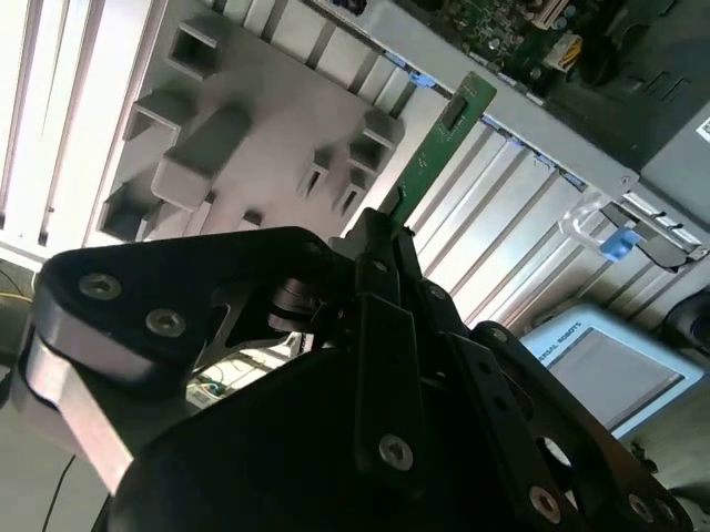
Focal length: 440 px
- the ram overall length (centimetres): 5.7
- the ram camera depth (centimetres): 15.4
